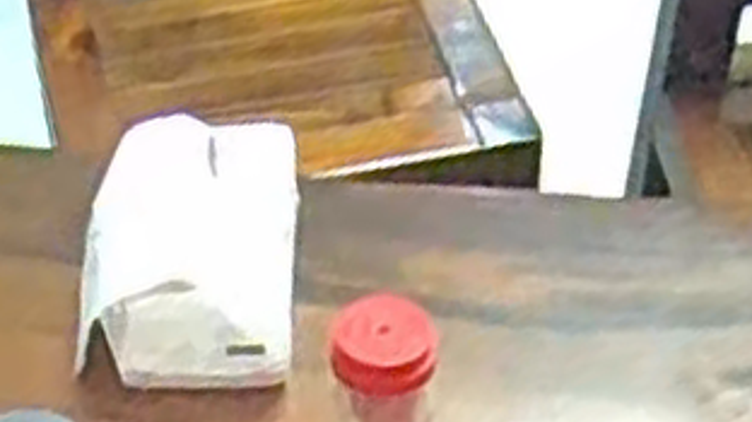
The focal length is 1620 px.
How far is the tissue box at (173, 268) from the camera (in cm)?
87.3
